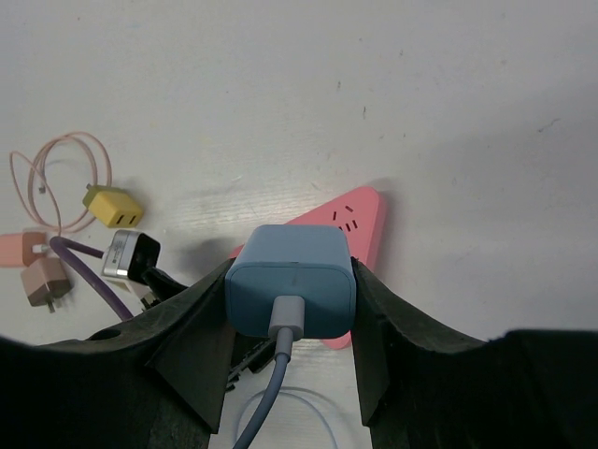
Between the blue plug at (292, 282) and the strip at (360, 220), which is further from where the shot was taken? the strip
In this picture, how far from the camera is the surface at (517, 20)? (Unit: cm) 30.3 centimetres
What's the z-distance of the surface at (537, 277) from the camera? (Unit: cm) 29.2 centimetres
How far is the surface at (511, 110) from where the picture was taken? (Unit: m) 0.302 metres
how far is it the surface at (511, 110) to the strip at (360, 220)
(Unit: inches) 6.1 inches
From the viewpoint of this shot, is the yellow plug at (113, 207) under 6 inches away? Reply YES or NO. NO
